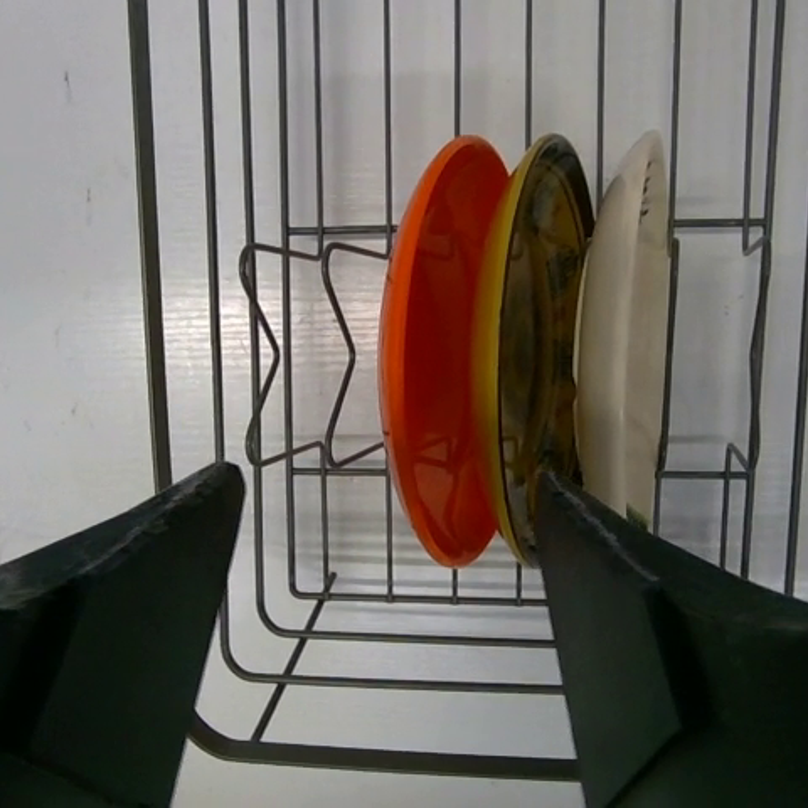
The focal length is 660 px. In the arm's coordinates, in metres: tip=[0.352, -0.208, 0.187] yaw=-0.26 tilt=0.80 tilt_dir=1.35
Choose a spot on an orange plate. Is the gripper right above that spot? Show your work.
Orange plate: pixel (435, 268)
Spot straight below the gripper: (393, 463)
Gap right in the picture ≈ 0.011 m
Gap up in the picture ≈ 0.053 m
Picture right, in the arm's axes = (cos(yaw), sin(yaw)) = (cos(-0.26), sin(-0.26)) = (0.966, -0.257)
Picture up, in the arm's axes = (-sin(yaw), cos(yaw)) = (0.257, 0.966)
Move = gap right × picture right + gap up × picture up = 0.011 × (0.966, -0.257) + 0.053 × (0.257, 0.966) = (0.024, 0.048) m
New position = tip + move = (0.352, -0.208) + (0.024, 0.048) = (0.376, -0.160) m
Length of the move = √(0.024² + 0.048²) = 0.054 m
Lined up (within 0.02 m)? 0.054 ≥ 0.02, so no
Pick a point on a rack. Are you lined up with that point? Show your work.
Rack: pixel (318, 248)
Spot straight below the gripper: (393, 463)
Gap right in the picture ≈ -0.046 m
Gap up in the picture ≈ 0.079 m
Picture right, in the arm's axes = (cos(yaw), sin(yaw)) = (cos(-0.26), sin(-0.26)) = (0.966, -0.257)
Picture up, in the arm's axes = (-sin(yaw), cos(yaw)) = (0.257, 0.966)
Move = gap right × picture right + gap up × picture up = -0.046 × (0.966, -0.257) + 0.079 × (0.257, 0.966) = (-0.024, 0.088) m
New position = tip + move = (0.352, -0.208) + (-0.024, 0.088) = (0.328, -0.120) m
Length of the move = √((-0.024)² + 0.088²) = 0.091 m
Lined up (within 0.02 m)? 0.091 ≥ 0.02, so no
